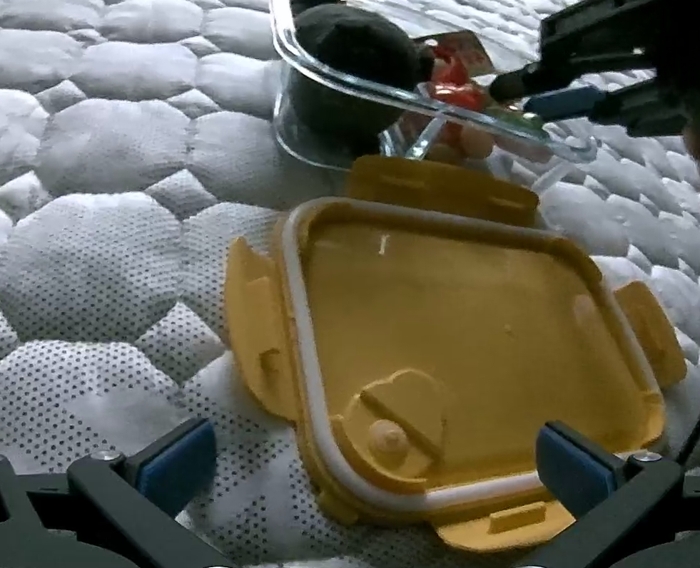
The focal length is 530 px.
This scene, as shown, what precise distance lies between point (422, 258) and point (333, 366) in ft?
0.249

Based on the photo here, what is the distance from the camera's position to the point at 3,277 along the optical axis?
0.515 ft

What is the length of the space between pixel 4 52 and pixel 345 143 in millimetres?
202

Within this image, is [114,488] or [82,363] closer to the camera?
[114,488]

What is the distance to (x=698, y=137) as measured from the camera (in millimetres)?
187

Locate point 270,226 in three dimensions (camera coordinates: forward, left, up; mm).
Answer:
(216, 33, 24)

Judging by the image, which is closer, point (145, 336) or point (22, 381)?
point (22, 381)

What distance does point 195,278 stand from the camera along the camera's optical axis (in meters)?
0.185

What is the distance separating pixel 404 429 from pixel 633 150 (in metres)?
0.436

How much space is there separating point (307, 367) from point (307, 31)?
0.159 m

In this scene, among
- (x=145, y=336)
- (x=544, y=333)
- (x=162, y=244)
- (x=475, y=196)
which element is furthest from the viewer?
(x=475, y=196)

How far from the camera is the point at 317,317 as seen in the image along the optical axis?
193 mm

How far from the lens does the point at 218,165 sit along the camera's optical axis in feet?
0.748

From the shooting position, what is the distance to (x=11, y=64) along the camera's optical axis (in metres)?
0.226

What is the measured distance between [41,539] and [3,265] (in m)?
0.132

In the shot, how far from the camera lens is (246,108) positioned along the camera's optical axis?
26.5 cm

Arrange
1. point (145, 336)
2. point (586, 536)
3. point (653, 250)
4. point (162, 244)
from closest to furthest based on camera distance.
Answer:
point (586, 536), point (145, 336), point (162, 244), point (653, 250)

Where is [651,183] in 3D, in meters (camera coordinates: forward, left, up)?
(0.431, -0.277, 0.095)

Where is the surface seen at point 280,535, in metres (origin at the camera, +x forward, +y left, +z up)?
(0.143, 0.021, -0.073)

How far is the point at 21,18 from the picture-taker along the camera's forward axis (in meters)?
0.256

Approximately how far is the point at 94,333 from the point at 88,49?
0.190m

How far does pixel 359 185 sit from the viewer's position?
0.791 ft
